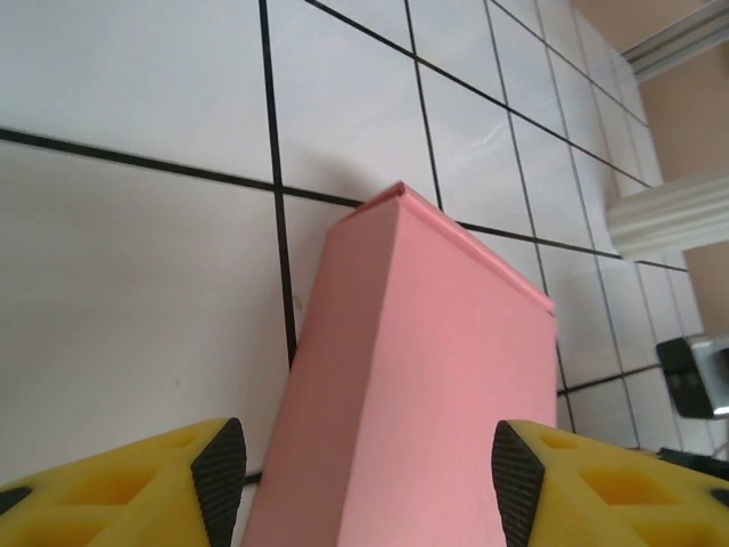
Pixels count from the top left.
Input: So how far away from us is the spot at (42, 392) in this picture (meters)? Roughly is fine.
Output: I'd estimate 0.11m.
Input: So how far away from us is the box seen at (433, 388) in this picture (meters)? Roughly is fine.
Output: I'd estimate 0.15m.
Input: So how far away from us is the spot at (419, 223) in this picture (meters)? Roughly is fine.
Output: I'd estimate 0.16m.
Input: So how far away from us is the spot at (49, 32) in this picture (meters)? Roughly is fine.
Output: I'd estimate 0.13m.
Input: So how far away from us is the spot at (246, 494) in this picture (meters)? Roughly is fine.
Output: I'd estimate 0.14m.
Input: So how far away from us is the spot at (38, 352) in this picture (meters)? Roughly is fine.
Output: I'd estimate 0.11m.
